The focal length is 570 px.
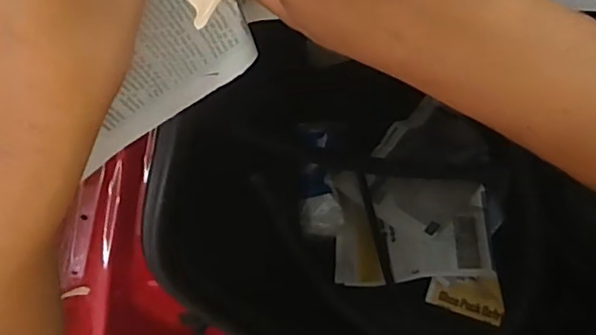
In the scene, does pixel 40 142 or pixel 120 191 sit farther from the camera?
pixel 120 191

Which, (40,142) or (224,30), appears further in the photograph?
(224,30)

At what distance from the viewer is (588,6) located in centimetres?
31.7

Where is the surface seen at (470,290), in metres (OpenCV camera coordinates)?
(0.292, 0.209, 0.966)

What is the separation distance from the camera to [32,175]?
235 mm

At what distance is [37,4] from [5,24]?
1.4cm

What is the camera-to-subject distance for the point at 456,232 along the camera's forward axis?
38.86 inches

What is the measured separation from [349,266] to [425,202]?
0.590ft

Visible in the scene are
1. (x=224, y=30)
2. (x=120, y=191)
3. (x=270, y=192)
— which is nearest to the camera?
(x=224, y=30)

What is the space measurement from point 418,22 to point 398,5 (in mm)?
11

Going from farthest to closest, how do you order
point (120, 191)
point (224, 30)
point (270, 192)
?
point (270, 192) > point (120, 191) > point (224, 30)

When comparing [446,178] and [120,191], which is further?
[446,178]

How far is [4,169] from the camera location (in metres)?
0.23

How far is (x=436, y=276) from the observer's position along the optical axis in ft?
3.15

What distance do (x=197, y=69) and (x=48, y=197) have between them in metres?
0.12

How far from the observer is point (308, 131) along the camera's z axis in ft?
3.48

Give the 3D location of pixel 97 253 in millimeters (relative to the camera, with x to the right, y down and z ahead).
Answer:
(-162, 70, 462)

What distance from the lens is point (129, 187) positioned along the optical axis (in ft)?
1.41

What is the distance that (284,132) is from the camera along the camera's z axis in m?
0.98

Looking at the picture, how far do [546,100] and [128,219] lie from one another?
0.33 m

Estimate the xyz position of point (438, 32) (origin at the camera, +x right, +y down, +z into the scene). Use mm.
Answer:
(60, -58, 244)

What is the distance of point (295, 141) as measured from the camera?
1032 mm
